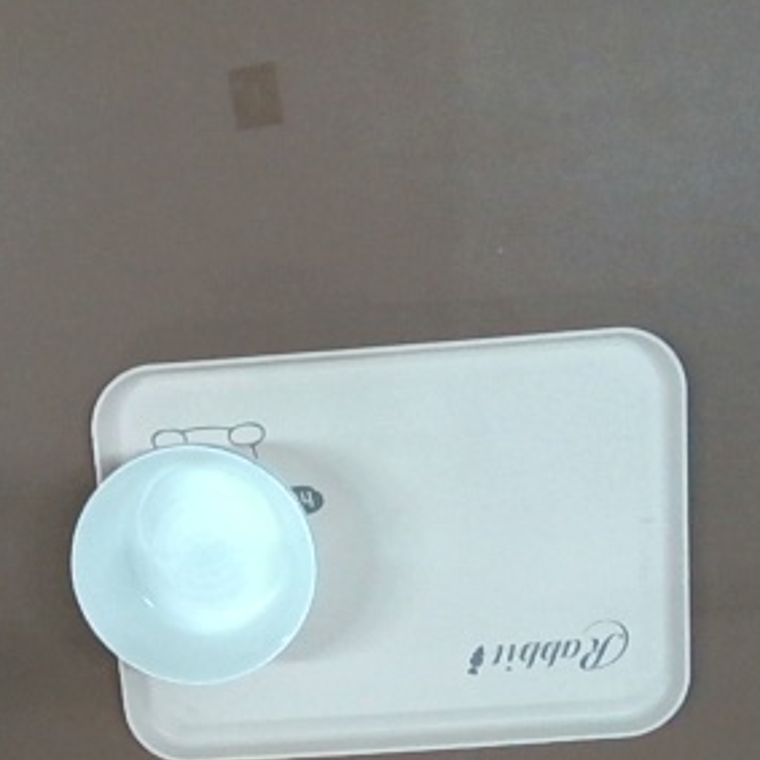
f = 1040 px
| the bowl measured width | 12.0 cm |
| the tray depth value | 55.0 cm |
